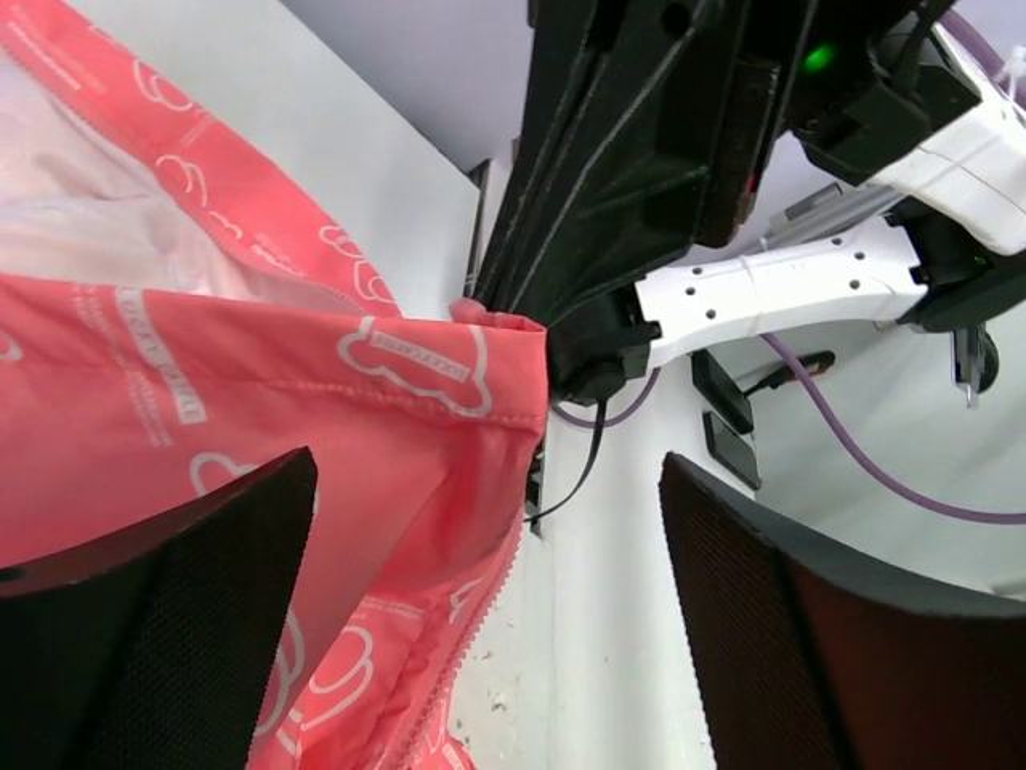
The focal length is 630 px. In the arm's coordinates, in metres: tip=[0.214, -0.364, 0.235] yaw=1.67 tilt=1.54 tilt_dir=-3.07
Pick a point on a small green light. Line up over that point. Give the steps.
Small green light: at (824, 55)
Spot straight below the gripper: (132, 635)
Offset right in the picture: about 0.065 m
Offset up in the picture: about 0.158 m
Picture right, in the arm's axes = (cos(yaw), sin(yaw)) = (cos(1.67), sin(1.67)) = (-0.099, 0.995)
Picture up, in the arm's axes = (-sin(yaw), cos(yaw)) = (-0.995, -0.099)
Move = offset right * picture right + offset up * picture up = 0.065 * (-0.099, 0.995) + 0.158 * (-0.995, -0.099) = (-0.164, 0.049) m
Goal = tip + move = (0.214, -0.364) + (-0.164, 0.049) = (0.050, -0.315) m
Length of the move = sqrt((-0.164)^2 + 0.049^2) = 0.171 m
Already lined up (within 0.02 m)? 0.171 >= 0.02, so no
